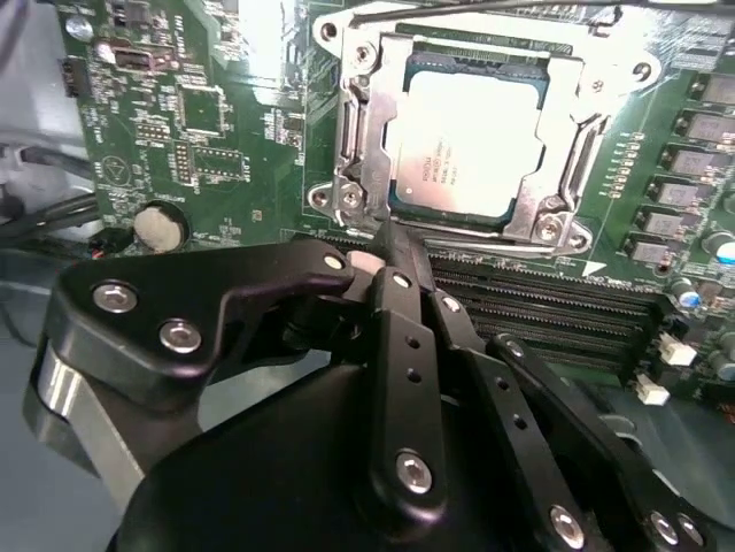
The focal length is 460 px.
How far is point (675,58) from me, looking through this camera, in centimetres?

Around 13.1 centimetres

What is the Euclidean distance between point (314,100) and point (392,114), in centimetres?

Around 2.9 centimetres

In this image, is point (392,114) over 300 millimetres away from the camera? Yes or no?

No

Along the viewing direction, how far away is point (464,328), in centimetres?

Around 11.7 centimetres

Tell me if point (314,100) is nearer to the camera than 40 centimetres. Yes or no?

Yes

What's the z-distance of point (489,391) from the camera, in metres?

Around 0.089 metres

